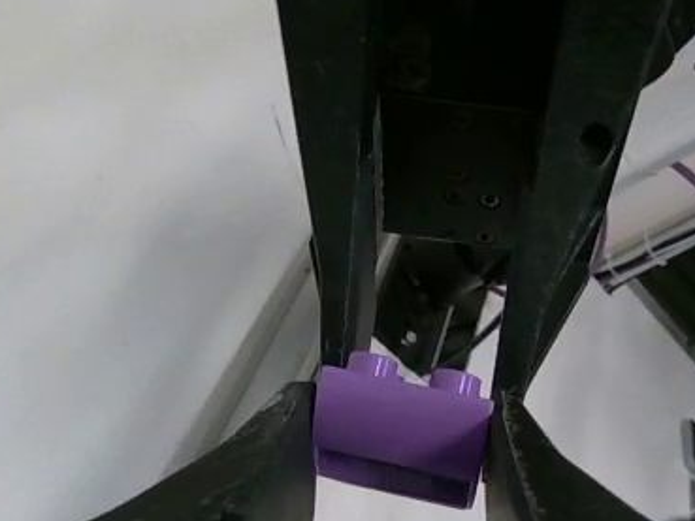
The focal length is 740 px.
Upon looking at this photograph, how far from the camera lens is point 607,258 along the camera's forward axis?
2.930ft

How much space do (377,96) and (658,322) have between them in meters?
0.927

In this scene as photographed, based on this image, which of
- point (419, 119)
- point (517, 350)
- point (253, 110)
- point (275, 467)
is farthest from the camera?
point (253, 110)

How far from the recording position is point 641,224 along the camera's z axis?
34.12 inches

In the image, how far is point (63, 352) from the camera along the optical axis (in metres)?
0.426

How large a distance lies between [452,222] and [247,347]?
32.3cm

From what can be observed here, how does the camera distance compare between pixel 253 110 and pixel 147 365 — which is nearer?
pixel 147 365

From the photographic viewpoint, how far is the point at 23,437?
39.0cm

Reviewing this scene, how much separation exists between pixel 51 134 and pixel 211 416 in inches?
7.98

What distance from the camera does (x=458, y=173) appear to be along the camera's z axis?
19.9 cm

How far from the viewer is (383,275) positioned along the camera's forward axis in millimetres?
634

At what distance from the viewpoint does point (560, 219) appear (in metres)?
0.158

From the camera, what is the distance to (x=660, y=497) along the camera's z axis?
78.5 centimetres

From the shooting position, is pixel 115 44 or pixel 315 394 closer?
pixel 315 394

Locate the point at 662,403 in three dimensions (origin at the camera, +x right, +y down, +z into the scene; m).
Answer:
(0.400, 0.181, 0.892)

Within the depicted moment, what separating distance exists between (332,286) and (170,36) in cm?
49.1

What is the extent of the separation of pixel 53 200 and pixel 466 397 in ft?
1.298

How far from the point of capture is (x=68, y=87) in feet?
1.697

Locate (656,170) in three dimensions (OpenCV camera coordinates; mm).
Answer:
(216, -64, 504)

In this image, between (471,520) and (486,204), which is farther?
(471,520)

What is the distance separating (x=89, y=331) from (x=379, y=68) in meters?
0.320

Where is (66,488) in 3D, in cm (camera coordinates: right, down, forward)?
(-14.5, 11.9, 39.2)

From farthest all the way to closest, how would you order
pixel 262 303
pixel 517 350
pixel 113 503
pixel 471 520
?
pixel 471 520, pixel 262 303, pixel 113 503, pixel 517 350
